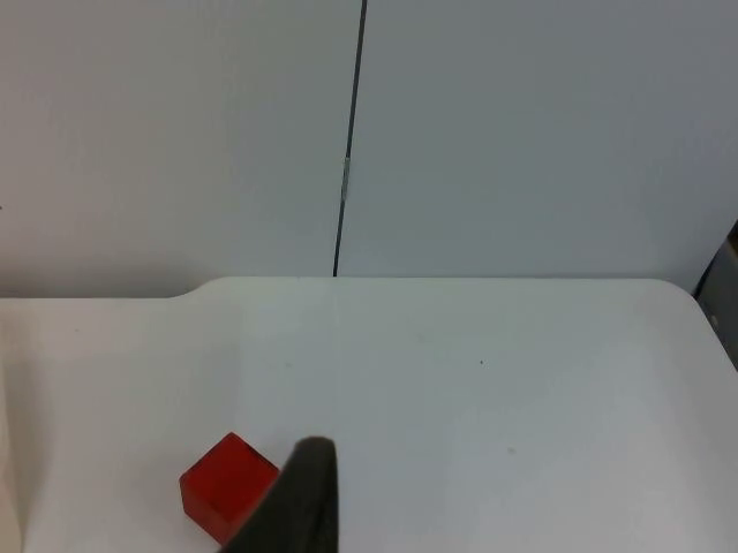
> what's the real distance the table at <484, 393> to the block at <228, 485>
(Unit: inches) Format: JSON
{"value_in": 9.8}
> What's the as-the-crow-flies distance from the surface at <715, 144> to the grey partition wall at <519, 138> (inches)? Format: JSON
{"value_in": 7.1}
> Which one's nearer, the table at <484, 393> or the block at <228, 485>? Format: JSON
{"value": "block"}
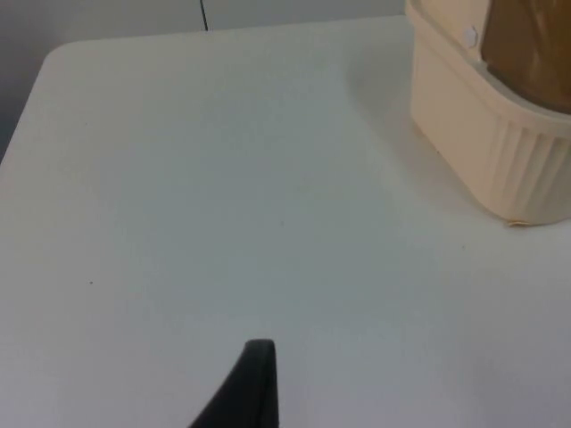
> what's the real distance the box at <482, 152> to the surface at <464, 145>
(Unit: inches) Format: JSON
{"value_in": 1.2}
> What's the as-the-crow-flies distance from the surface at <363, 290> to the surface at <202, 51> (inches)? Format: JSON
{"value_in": 16.8}
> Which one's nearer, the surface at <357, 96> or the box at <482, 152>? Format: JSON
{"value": "box at <482, 152>"}
